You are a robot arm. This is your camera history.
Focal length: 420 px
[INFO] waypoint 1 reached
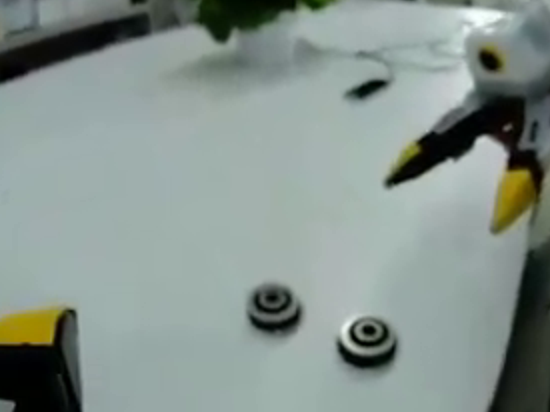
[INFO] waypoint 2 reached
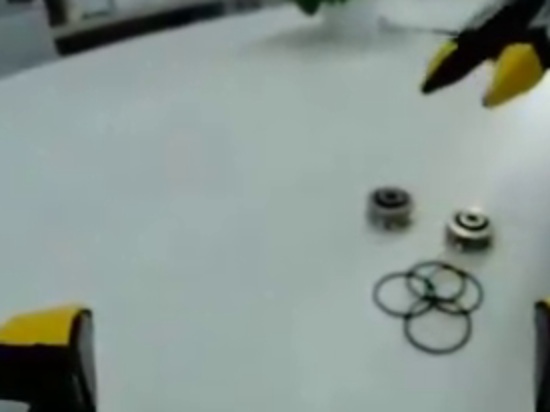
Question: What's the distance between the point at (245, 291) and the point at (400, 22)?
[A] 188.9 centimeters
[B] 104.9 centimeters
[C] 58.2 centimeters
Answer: [B]

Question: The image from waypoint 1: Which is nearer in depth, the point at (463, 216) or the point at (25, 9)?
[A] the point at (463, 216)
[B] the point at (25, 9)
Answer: [A]

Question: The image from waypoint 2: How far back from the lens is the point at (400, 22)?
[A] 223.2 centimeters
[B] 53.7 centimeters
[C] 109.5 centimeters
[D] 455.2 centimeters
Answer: [C]

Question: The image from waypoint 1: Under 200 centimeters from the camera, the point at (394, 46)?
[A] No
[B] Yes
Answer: [B]

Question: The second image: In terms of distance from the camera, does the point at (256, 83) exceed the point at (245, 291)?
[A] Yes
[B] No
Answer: [A]

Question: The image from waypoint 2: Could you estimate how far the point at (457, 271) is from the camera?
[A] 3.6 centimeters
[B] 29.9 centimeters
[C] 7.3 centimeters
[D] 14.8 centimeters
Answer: [B]

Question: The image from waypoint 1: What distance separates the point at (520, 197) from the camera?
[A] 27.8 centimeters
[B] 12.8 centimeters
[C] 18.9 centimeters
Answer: [A]

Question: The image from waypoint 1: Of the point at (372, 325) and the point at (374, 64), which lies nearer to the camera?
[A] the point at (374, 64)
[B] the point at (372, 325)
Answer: [B]

